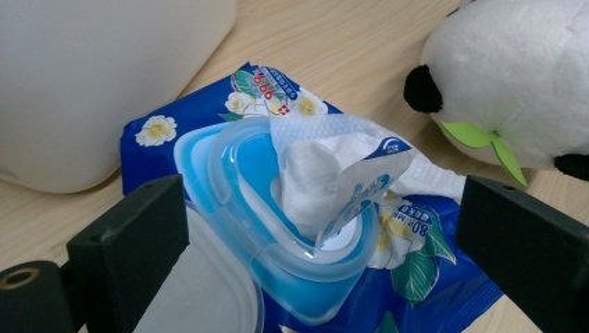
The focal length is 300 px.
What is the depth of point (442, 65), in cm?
19.7
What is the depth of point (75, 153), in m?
0.164
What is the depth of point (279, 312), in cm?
12.4
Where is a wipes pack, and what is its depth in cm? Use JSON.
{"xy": [321, 199], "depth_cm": 15.7}
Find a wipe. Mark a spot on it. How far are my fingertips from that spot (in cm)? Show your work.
Where the fingertips would meet: pixel (320, 186), depth ≈ 11.4 cm
Wipe: pixel (359, 169), depth ≈ 11.0 cm
Ahead = object depth - fingertip depth = 11.0 - 11.4 = -0.4 cm
Right of the fingertips ≈ 1.4 cm
Down from the fingertips ≈ -0.6 cm
Total distance = √(ahead² + right² + down²) = √((-0.4)² + 1.4² + (-0.6)²) = 1.6 cm
